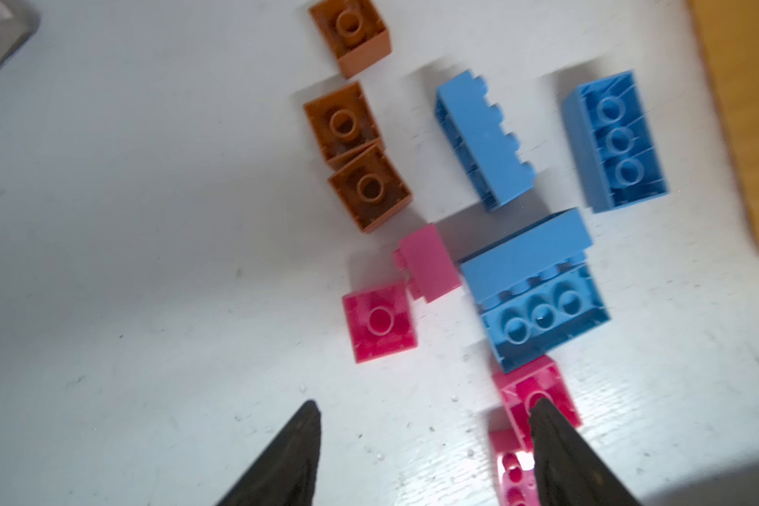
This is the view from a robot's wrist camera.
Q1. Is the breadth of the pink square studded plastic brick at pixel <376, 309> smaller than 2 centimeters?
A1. no

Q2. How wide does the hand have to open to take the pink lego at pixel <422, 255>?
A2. 2.1 centimeters

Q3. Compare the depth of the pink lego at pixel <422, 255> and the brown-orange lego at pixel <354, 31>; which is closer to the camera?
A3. the pink lego

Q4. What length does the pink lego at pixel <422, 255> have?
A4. 3.1 centimeters

